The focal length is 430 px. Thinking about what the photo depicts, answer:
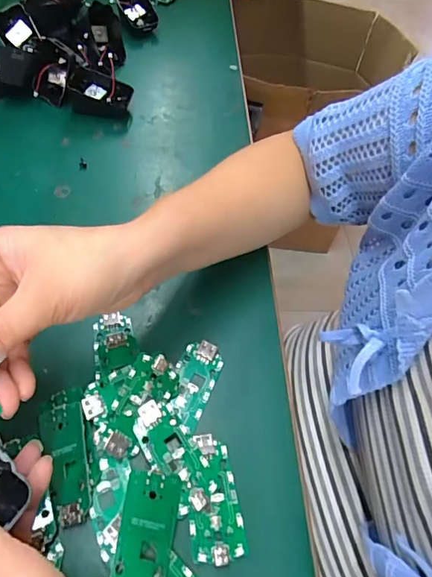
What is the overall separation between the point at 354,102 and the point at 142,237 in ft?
0.594

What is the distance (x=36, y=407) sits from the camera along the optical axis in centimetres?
29.3

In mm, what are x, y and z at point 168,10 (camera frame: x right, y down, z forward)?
(-70, -421, 581)

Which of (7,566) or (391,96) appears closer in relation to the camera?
(7,566)

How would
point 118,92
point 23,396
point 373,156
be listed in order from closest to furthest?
point 23,396 → point 373,156 → point 118,92

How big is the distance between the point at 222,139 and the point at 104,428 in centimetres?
31.9

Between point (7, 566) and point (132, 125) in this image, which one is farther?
point (132, 125)

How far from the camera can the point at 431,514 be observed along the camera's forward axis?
9.42 inches

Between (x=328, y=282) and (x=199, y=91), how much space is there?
0.752 meters

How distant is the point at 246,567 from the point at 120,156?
0.343 meters

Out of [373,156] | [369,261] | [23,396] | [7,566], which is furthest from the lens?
[369,261]

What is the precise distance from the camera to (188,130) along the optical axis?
1.491 ft

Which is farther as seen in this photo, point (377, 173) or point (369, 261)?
point (369, 261)

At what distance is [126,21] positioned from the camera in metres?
0.517

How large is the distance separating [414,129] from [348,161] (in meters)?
0.054

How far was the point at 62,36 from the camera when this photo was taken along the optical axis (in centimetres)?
46.7

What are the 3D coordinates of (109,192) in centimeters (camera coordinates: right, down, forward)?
(-10.5, -9.4, 40.2)

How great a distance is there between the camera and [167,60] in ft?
1.658

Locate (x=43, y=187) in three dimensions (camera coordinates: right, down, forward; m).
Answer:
(-0.169, -0.098, 0.392)

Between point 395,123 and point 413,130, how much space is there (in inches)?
0.51

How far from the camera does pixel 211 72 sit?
1.688ft

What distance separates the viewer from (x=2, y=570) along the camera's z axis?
17.6 centimetres

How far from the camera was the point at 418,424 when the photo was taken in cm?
25.1
